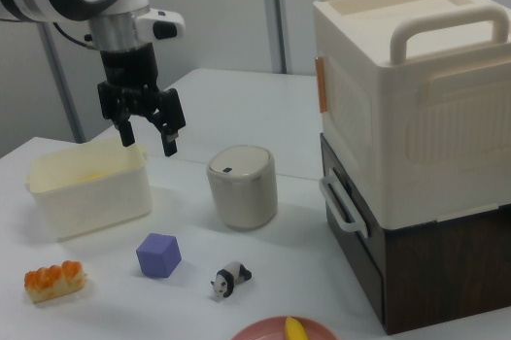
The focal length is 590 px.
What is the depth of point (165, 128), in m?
0.869
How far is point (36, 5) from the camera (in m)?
0.706
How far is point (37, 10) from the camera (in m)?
0.713
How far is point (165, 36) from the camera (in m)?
0.819
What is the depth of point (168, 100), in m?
0.842
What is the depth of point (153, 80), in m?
0.852
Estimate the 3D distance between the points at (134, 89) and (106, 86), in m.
0.066
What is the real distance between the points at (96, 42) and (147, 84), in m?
0.088
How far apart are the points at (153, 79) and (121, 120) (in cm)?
11.0
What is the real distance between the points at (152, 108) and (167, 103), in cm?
4.0
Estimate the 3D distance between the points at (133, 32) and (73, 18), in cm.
9.9
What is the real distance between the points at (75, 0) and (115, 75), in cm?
14.9
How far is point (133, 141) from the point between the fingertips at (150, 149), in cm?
4.4
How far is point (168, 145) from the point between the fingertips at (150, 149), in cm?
5.4
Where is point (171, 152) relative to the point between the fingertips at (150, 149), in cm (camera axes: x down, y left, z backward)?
0.8, -3.9, 3.7
